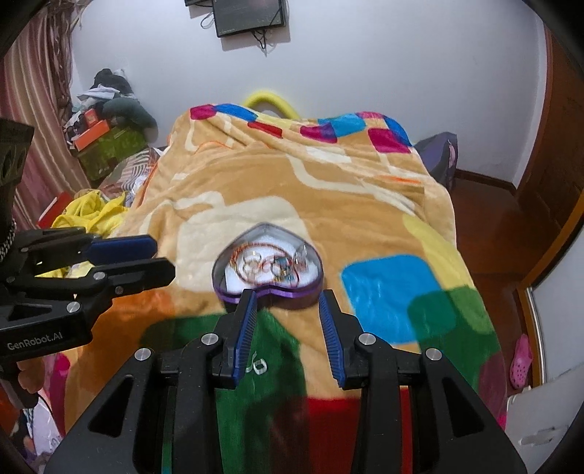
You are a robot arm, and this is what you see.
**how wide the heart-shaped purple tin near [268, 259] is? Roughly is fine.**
About 0.10 m, judging by the image.

